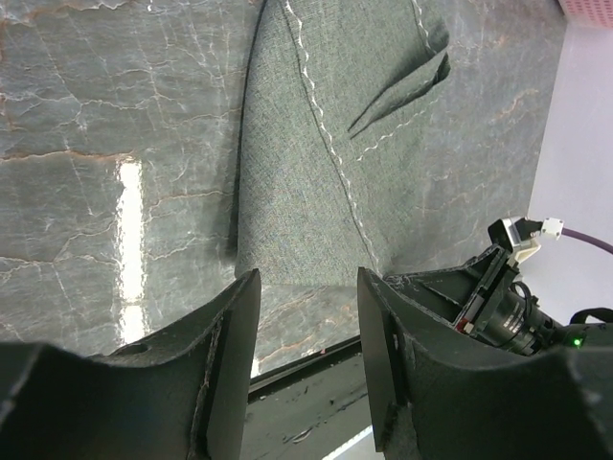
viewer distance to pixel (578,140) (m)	0.70
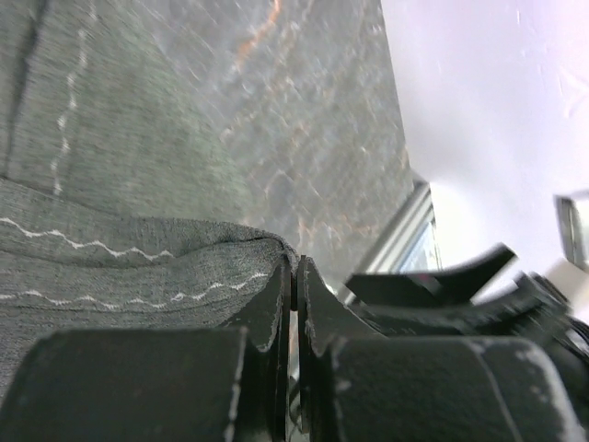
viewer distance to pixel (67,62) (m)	0.19
